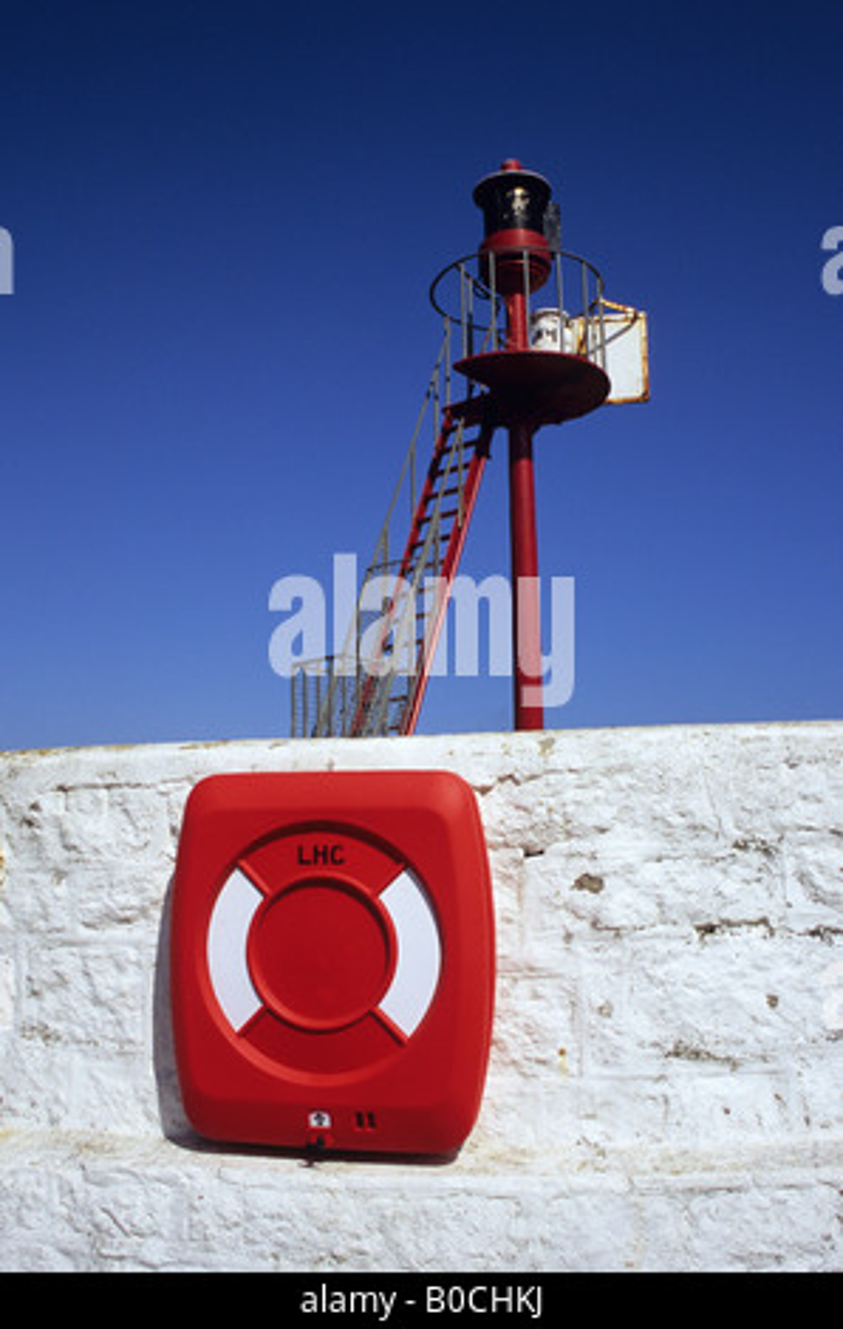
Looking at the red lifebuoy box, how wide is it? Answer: About 2.3 feet.
